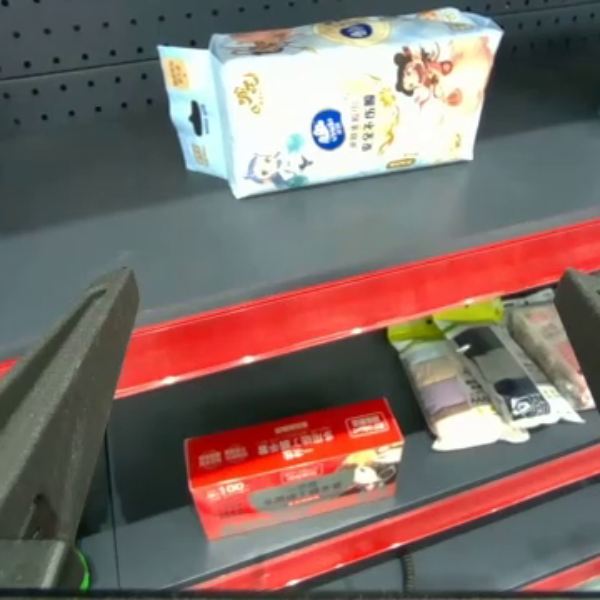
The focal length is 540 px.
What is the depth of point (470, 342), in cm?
75.6
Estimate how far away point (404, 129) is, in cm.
41.3
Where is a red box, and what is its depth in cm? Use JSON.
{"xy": [295, 459], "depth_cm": 57.4}
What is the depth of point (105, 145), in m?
0.494
